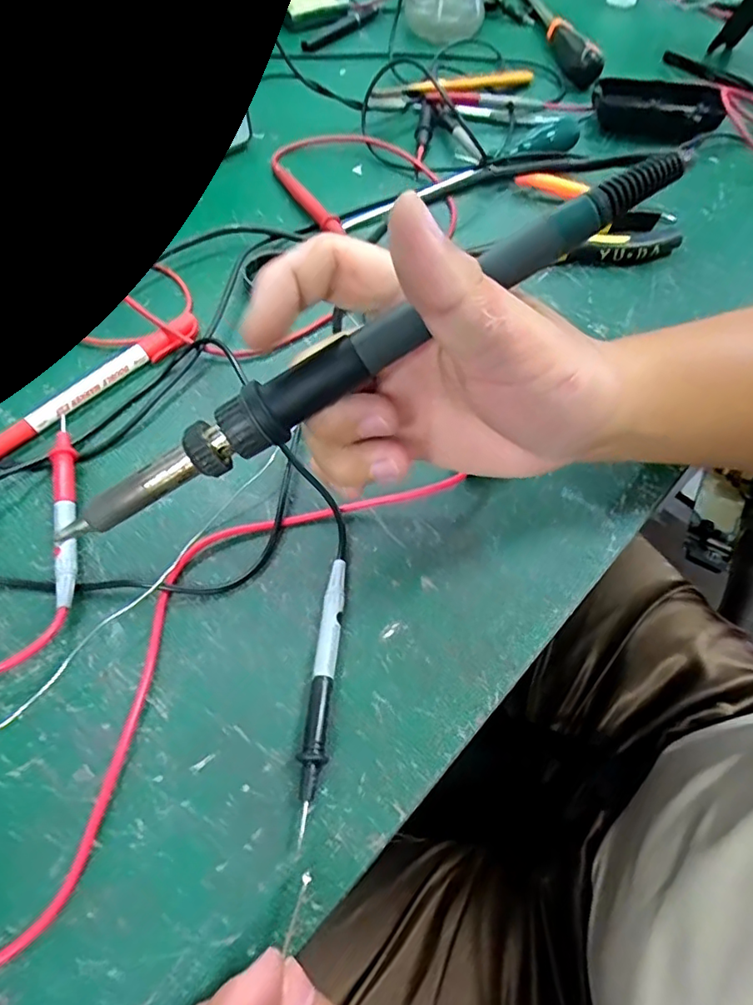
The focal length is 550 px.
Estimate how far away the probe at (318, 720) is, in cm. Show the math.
Edges: (334, 560), (303, 836)
Actual span ≈ 11.8 cm
Span in the image = sqrt((334 - 303)^2 + (836 - 560)^2) = 278 px
Distance from the camera = focal length * actual span / span in the image = 550 * 11.8 / 278 = 23.3 cm
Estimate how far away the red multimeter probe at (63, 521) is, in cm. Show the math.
Edges: (63, 417), (64, 608)
Actual span ≈ 9.5 cm
Span in the image = sqrt((64 - 63)^2 + (608 - 417)^2) = 191 px
Distance from the camera = focal length * actual span / span in the image = 550 * 9.5 / 191 = 27.4 cm
